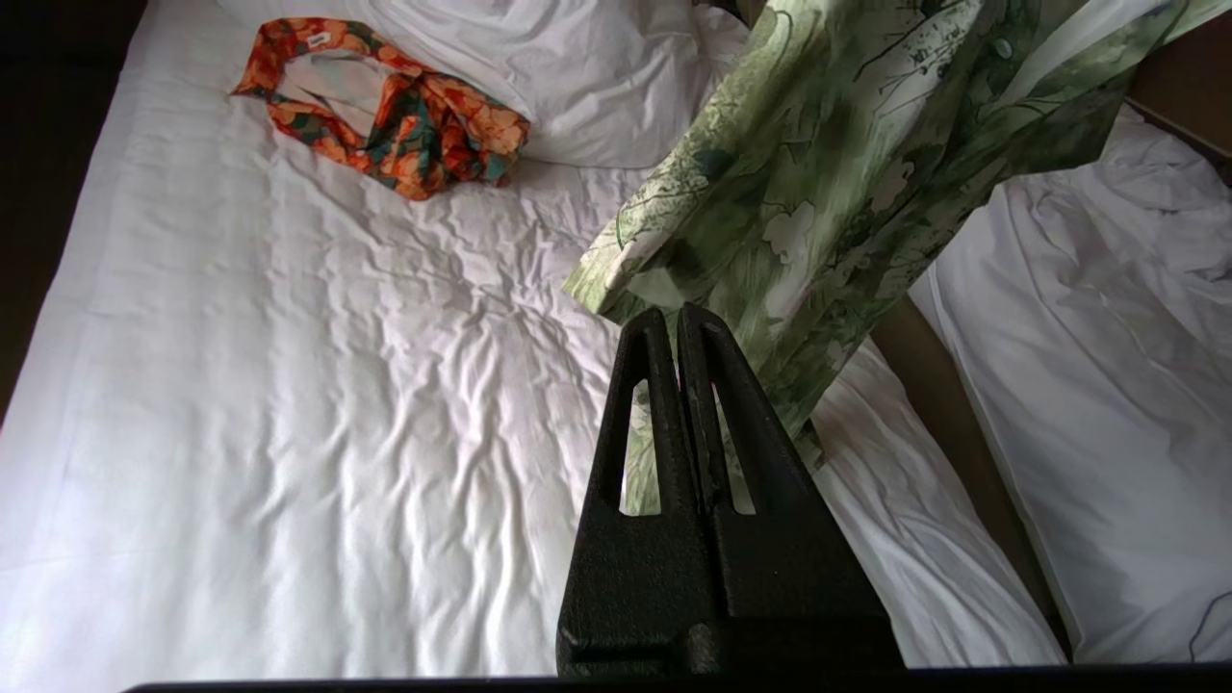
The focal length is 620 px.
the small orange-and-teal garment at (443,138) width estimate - 197 mm.
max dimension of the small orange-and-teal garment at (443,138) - 455 mm.
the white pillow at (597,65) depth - 1053 mm.
